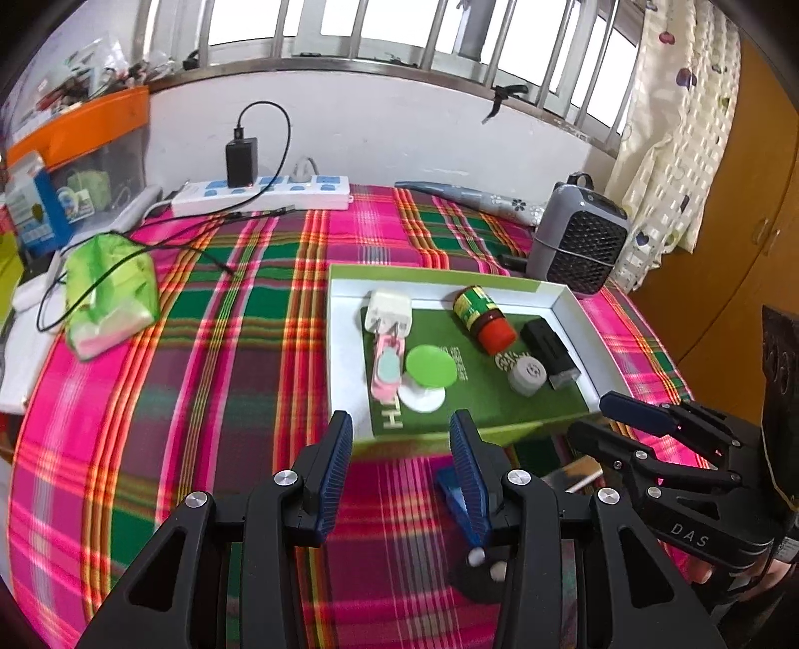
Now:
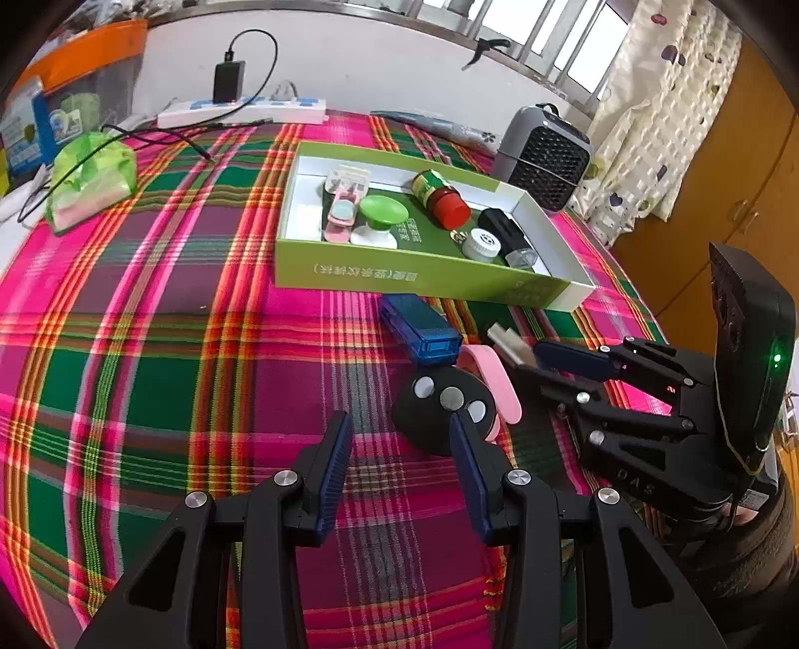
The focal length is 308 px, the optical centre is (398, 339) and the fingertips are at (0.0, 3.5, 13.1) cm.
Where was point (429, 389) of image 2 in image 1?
[481, 559]
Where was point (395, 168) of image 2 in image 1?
[435, 284]
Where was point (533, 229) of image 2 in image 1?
[575, 330]
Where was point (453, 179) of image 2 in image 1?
[494, 287]
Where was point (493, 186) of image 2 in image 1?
[533, 287]
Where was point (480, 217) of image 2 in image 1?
[523, 331]
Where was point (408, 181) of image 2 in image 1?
[448, 295]
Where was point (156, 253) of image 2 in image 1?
[197, 411]
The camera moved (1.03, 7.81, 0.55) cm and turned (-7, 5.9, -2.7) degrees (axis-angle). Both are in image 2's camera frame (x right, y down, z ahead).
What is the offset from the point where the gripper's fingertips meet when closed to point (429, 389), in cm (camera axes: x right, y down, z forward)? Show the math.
In image 1: (481, 559)
Lens distortion: too large to triangulate
Depth by eye ~ 13.8 cm
Right of the camera = (x - centre x) * depth / focal length = (429 - 398) * 13.8 / 308 = 1.4 cm
Down from the camera = (y - centre y) * depth / focal length = (389 - 339) * 13.8 / 308 = 2.2 cm
From the fingertips = (right, down, depth) - fingertips = (1.4, 2.2, 13.8) - (0.0, 3.5, 13.1) = (1.4, -1.3, 0.7) cm
Would closing now pinch that exact spot? maybe
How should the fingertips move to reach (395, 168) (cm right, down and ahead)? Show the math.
In image 1: (435, 284)
Lens distortion: too large to triangulate
Depth by eye ~ 25.1 cm
Right of the camera ~ -0.3 cm
Down from the camera ~ -15.6 cm
From the fingertips = (right, down, depth) - fingertips = (-0.3, -15.6, 25.1) - (0.0, 3.5, 13.1) = (-0.3, -19.1, 12.0) cm
Would closing now pinch that exact spot? no
